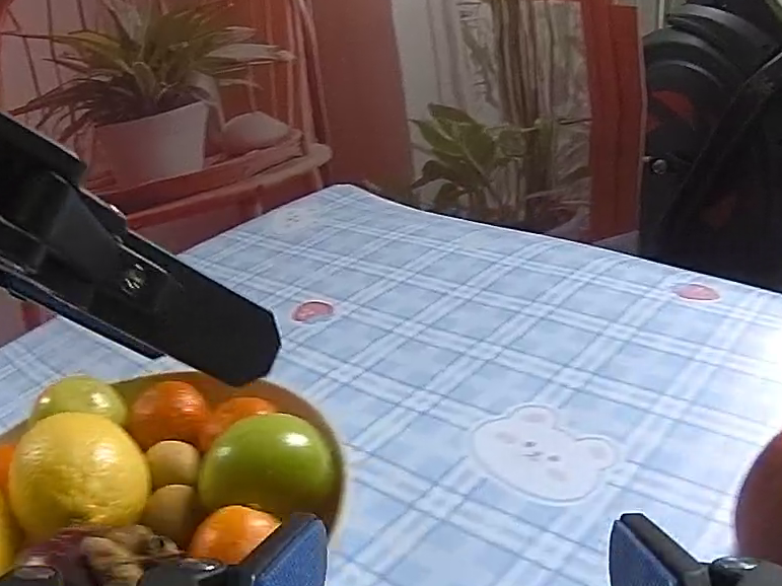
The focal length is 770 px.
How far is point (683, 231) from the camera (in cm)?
120.4
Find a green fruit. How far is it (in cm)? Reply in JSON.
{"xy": [268, 461], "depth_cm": 23.8}
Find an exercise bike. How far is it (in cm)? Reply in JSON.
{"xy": [770, 182], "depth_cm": 102.0}
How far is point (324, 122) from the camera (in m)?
0.887
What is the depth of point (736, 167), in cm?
106.0
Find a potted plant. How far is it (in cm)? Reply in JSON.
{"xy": [144, 81], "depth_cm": 77.0}
